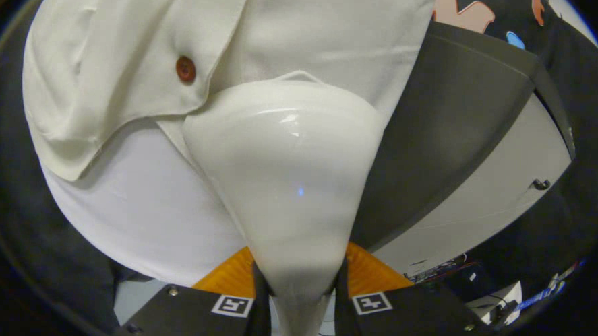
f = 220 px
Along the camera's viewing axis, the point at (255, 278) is 0.095 metres out.
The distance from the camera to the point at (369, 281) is 0.088 metres.
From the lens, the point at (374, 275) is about 0.093 metres away.
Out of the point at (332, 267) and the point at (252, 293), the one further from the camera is the point at (332, 267).
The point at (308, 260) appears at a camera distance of 0.099 metres.
